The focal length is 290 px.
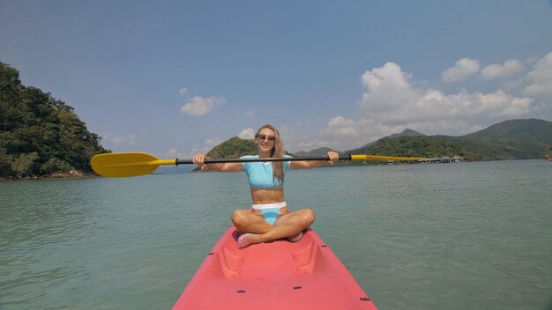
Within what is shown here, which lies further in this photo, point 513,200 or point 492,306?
point 513,200

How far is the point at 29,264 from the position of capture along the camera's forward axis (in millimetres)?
5961

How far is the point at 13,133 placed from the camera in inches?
2203

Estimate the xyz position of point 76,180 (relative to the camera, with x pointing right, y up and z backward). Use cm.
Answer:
(-4050, -510, -5825)

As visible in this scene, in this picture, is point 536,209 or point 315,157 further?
point 536,209

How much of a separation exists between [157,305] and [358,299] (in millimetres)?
3000

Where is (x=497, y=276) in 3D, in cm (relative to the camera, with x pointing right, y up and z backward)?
(356, -195, -461)

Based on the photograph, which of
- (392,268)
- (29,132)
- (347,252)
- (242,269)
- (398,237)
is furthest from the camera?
(29,132)

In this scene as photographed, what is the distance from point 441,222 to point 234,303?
28.1 feet

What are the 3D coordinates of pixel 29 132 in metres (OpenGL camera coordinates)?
(-49.71, 4.53, -57.94)

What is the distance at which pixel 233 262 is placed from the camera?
11.2ft

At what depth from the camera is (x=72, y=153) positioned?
218 ft

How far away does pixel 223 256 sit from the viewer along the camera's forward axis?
348 cm

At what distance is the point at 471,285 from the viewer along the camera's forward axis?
4293 mm

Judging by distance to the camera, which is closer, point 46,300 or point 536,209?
point 46,300

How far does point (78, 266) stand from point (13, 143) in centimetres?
6621

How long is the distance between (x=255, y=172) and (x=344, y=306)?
251 cm

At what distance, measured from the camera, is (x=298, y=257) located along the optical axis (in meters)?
3.44

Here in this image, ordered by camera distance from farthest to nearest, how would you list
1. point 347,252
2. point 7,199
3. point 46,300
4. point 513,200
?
point 7,199, point 513,200, point 347,252, point 46,300

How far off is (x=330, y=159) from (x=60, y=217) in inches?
504

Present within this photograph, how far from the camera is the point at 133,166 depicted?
5695 mm

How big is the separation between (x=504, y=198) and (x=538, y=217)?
5.34m

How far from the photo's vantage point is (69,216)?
504 inches
